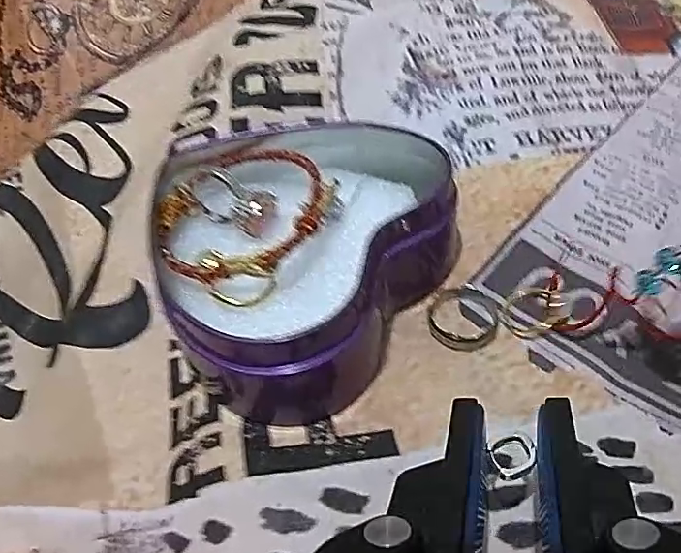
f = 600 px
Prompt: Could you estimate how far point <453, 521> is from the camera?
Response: 8.3 centimetres

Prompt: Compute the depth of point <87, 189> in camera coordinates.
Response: 26.0 centimetres

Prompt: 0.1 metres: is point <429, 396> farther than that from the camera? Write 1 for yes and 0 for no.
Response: 1

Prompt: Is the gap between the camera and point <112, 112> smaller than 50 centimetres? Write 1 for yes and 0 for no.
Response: 1

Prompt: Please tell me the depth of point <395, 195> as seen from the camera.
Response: 18.3 centimetres

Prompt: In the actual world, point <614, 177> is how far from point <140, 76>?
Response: 25.2 centimetres

